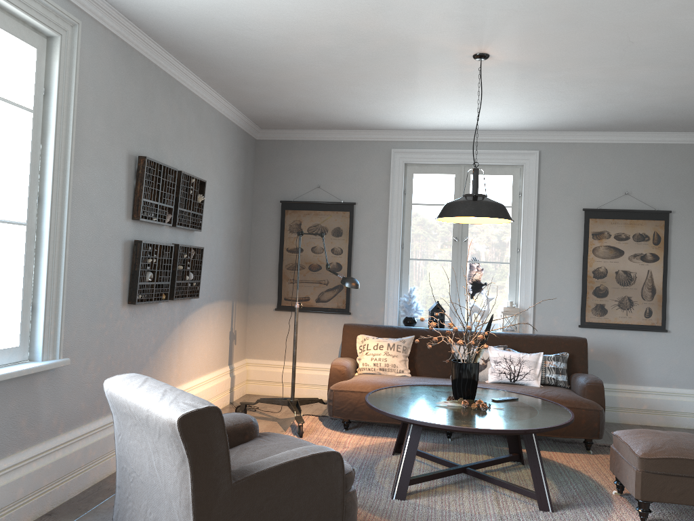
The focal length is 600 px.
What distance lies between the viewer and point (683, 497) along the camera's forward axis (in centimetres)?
316

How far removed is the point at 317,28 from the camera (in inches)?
141

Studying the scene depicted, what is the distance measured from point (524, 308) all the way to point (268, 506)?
4.09 metres

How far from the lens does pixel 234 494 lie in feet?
7.24

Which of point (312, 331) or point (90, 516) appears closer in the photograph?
point (90, 516)

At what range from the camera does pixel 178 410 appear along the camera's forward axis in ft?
6.97

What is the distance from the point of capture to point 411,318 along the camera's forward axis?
5861 mm

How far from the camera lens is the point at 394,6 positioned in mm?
3246

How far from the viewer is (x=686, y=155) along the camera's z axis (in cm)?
566

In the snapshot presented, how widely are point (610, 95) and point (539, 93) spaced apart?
529 millimetres

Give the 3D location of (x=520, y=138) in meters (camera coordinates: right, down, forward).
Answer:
(1.70, -1.16, 5.87)

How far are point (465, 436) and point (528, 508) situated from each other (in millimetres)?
1491

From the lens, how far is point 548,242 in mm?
5827

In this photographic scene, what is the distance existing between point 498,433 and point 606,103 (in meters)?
2.98

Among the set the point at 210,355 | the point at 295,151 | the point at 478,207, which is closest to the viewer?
the point at 478,207

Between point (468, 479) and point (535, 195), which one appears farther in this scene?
point (535, 195)

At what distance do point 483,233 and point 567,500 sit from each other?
9.67 feet

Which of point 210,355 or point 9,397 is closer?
point 9,397

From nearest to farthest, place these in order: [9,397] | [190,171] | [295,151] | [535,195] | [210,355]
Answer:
[9,397] < [190,171] < [210,355] < [535,195] < [295,151]

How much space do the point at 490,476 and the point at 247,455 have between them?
1.65 m

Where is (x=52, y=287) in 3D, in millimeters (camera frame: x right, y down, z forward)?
(-1508, 161, 3079)

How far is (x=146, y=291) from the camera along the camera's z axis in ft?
13.1

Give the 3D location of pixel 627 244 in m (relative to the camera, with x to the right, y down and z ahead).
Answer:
(2.65, -0.11, 5.67)
